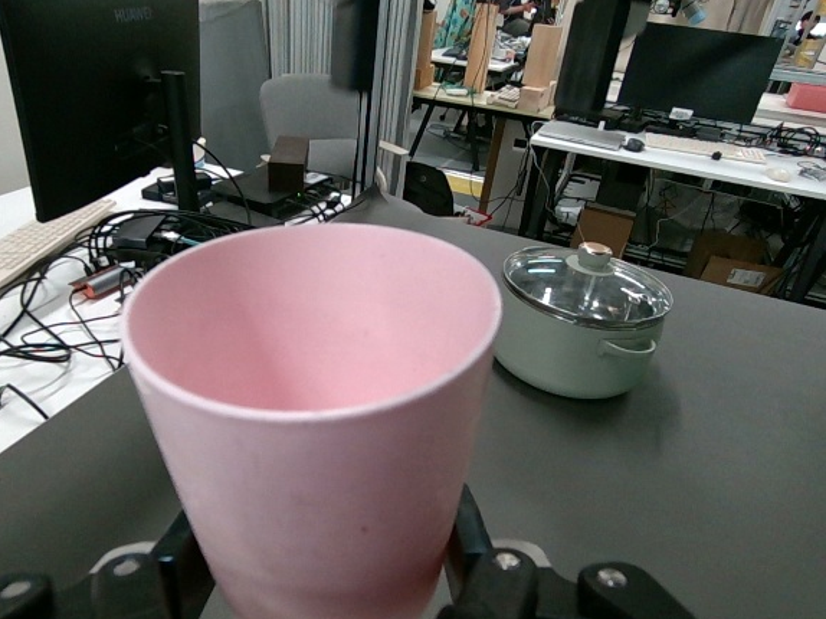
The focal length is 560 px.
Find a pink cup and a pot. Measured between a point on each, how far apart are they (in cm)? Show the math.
Pink cup: pixel (310, 360), depth ≈ 15.1 cm
Pot: pixel (584, 313), depth ≈ 72.2 cm
Gap across the image ≈ 29.6 cm
Depth gap = 72.2 - 15.1 = 57.1 cm
Total distance = sqrt(gap across the image^2 + depth gap^2) = sqrt(29.6^2 + 57.1^2) = 64.3 cm
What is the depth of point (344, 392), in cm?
15.6
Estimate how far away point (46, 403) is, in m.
0.71
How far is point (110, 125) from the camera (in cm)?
90.3
